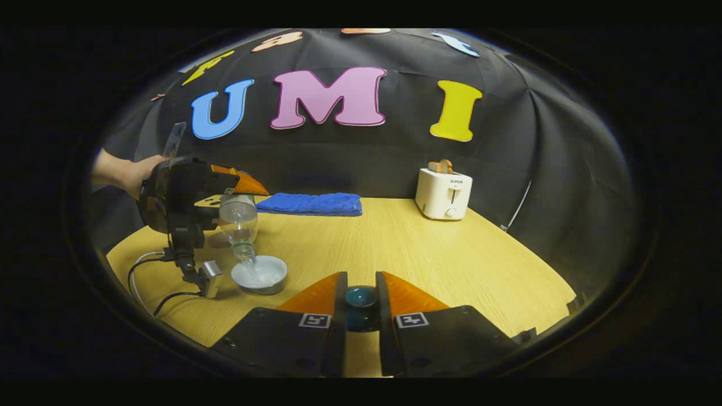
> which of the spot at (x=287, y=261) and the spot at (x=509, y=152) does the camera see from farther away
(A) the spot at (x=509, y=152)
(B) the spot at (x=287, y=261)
(A) the spot at (x=509, y=152)
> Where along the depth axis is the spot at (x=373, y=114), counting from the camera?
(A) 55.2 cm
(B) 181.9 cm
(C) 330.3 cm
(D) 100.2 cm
(A) 55.2 cm
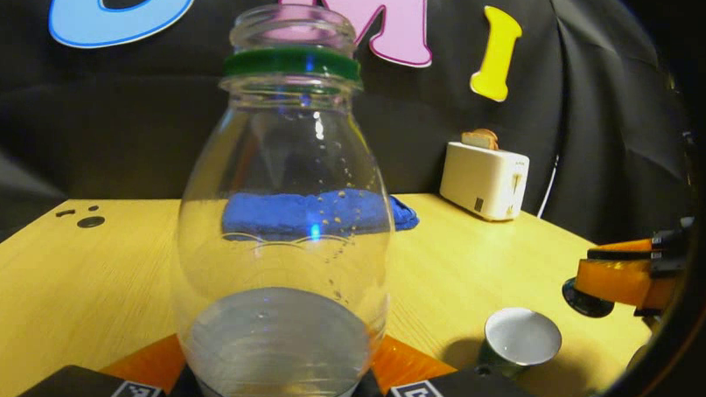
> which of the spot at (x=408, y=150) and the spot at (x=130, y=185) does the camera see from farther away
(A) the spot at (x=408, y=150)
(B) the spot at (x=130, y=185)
(A) the spot at (x=408, y=150)
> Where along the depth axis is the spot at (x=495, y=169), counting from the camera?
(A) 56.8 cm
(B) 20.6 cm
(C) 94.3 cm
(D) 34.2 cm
(A) 56.8 cm
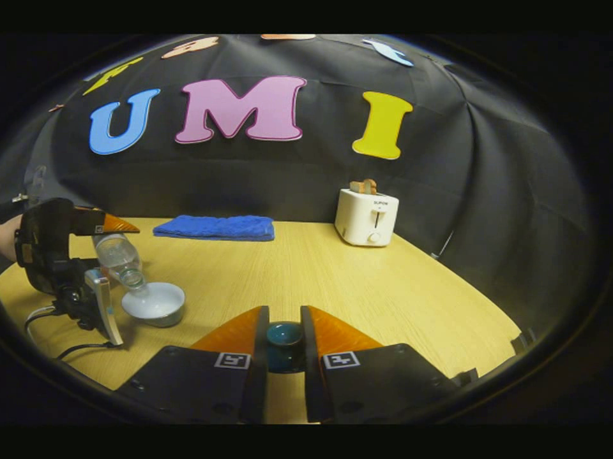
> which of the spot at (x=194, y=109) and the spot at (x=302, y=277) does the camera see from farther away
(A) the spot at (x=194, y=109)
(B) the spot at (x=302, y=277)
(A) the spot at (x=194, y=109)
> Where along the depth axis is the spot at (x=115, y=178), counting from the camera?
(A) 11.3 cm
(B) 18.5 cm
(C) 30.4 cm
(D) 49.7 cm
(D) 49.7 cm
